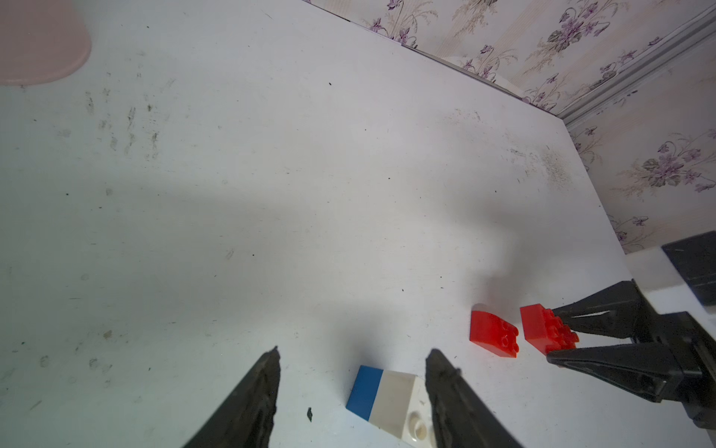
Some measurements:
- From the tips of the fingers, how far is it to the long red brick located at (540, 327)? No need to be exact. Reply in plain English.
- Distance is 25 cm.
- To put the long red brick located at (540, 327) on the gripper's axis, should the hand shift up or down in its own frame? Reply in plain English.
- Shift down.
